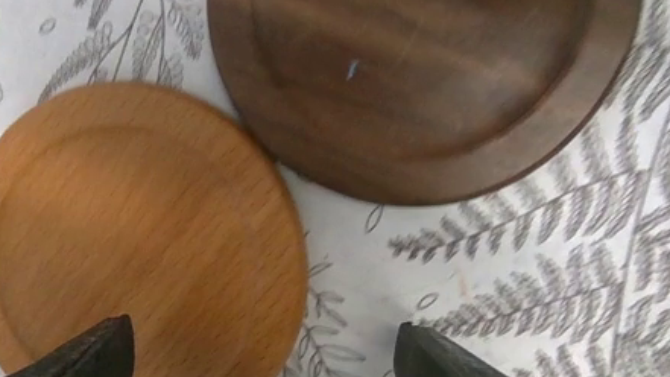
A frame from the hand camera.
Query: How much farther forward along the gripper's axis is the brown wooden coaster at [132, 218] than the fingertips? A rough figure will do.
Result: 1 inch.
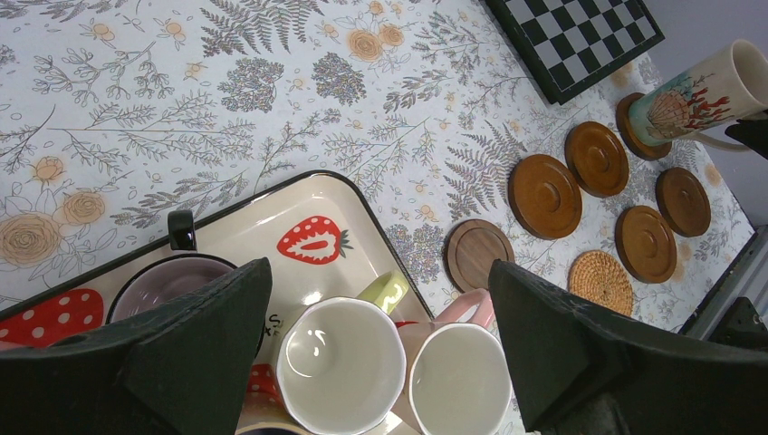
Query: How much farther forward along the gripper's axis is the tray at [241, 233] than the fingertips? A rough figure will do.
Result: 5 inches.
